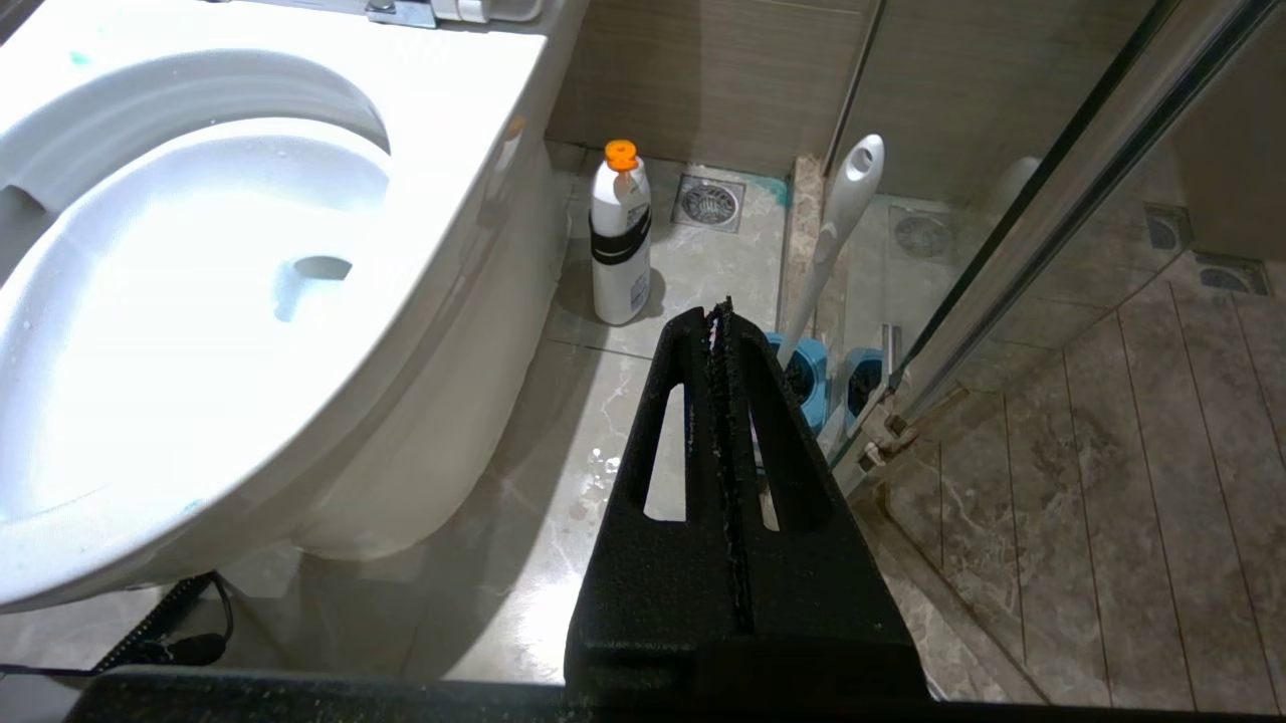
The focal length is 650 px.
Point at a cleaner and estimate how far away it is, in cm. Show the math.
Location: (619, 235)
Opposite edges: (590, 233), (650, 233)
Size in the image = 650 − 590 = 60 px
True size ≈ 6.9 cm
Distance = focal length × true size / size in the image = 650 × 6.9 / 60 = 74.8 cm
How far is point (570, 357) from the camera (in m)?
0.823
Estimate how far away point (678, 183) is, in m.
0.977
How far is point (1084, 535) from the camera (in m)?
0.708
